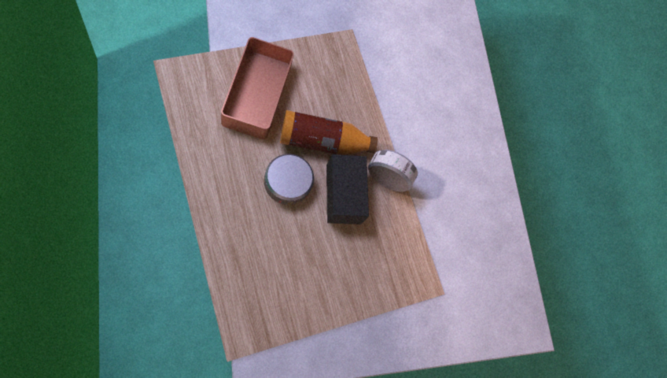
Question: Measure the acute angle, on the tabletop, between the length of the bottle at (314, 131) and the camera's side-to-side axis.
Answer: 7°.

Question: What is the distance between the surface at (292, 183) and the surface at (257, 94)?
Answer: 19.5 centimeters.

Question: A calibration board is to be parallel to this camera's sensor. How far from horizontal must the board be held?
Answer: 21°.

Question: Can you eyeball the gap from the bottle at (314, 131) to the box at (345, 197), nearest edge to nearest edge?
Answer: 1.1 centimeters.

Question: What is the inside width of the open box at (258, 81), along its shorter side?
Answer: 8.3 centimeters.

